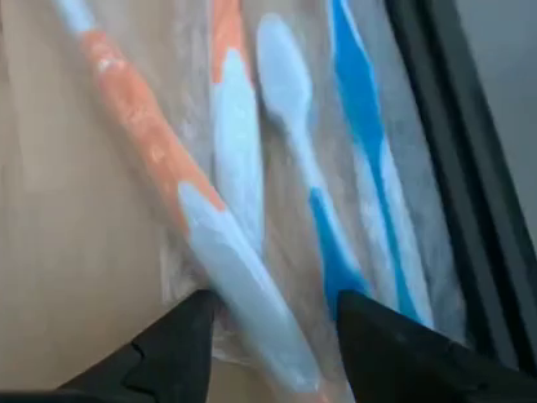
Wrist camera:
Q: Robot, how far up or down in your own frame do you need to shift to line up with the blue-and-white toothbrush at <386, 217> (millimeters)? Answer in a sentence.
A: Shift 20 mm up to line up.
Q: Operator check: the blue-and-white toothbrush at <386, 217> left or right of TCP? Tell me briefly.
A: Right, as far as I can tell.
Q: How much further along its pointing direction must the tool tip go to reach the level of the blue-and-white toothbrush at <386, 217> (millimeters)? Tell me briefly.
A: Close to 13 mm.
